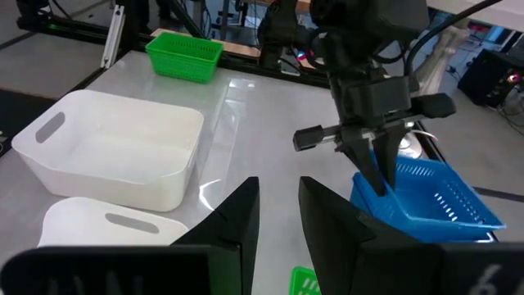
The vertical direction in the picture that takes the white basket at (86, 221) to the green basket at (178, 60) is up.
the white basket at (86, 221) is the destination; in depth from the camera, the blue basket at (434, 207) goes closer
Measured against the blue basket at (434, 207), the white basket at (86, 221) falls to the left in the image.
Against the white basket at (86, 221), in depth from the camera, the green basket at (178, 60) is farther.
The direction the green basket at (178, 60) must move sideways to be horizontally centred in the image is right.
For the green basket at (178, 60) versus the blue basket at (434, 207) in the camera frame, the vertical direction is up.
